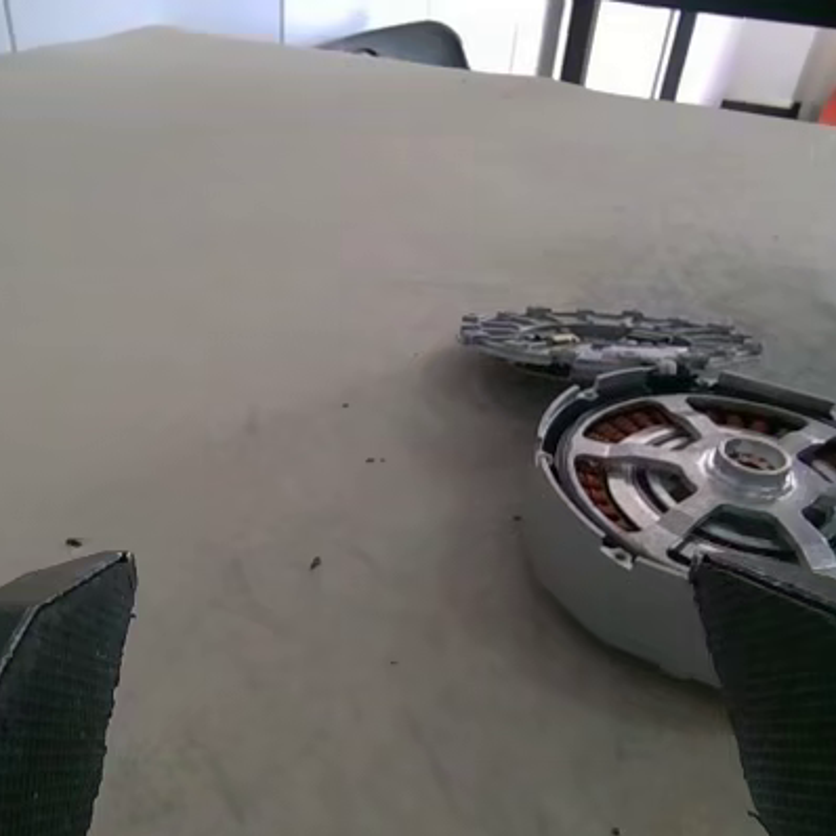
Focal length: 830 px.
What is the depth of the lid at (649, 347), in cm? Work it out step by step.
Real size: about 9.3 cm
Edges: (460, 339), (758, 353)
Size in the image = sqrt((758 - 460)^2 + (353 - 339)^2) = 298 px
Depth = focal length * real size / size in the image = 830 * 9.3 / 298 = 25.9 cm
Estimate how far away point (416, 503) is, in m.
0.206
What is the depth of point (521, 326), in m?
0.255
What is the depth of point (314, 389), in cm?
24.5
